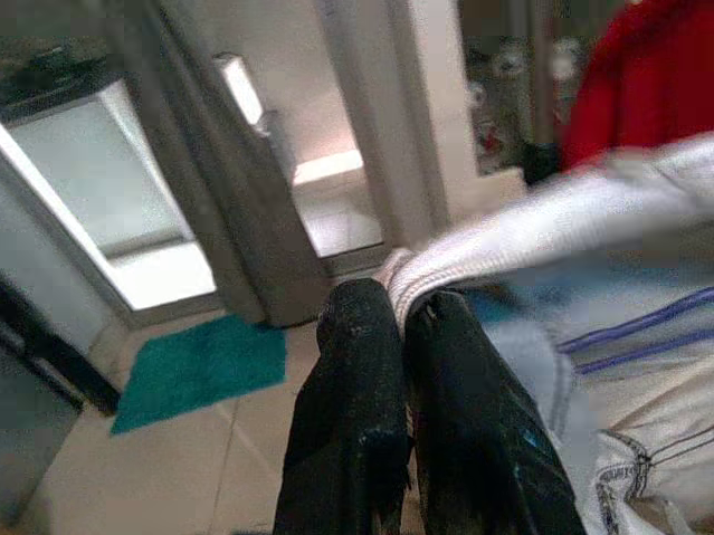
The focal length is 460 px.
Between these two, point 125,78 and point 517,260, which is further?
point 125,78

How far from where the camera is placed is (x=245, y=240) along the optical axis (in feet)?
3.551

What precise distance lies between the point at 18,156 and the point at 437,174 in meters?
1.095

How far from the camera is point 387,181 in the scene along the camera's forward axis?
1.185m

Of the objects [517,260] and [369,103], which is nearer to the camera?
[517,260]

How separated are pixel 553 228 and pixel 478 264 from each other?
0.017m

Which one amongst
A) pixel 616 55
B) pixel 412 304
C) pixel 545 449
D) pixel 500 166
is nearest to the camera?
pixel 545 449

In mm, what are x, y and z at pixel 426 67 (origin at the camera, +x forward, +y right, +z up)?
(711, 110, 316)

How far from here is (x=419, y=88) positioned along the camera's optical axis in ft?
2.540

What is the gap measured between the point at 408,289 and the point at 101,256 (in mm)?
1515

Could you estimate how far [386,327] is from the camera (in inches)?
2.90

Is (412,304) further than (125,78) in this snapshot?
No

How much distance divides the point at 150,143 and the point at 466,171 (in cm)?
65.9

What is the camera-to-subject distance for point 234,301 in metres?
1.180

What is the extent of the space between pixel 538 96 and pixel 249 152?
0.741 metres

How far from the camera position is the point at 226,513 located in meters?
0.956

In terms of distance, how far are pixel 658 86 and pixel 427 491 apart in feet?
1.582

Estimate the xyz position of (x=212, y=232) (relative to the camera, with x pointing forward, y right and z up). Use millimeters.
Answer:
(1055, -335, 80)

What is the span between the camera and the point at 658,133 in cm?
42.6

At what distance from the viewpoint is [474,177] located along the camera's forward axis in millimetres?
804

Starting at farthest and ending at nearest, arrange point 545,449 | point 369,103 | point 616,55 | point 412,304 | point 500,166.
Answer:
point 369,103 → point 500,166 → point 616,55 → point 412,304 → point 545,449

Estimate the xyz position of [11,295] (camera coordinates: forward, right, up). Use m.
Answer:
(1.047, -0.803, -0.065)

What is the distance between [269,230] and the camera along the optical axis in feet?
3.497
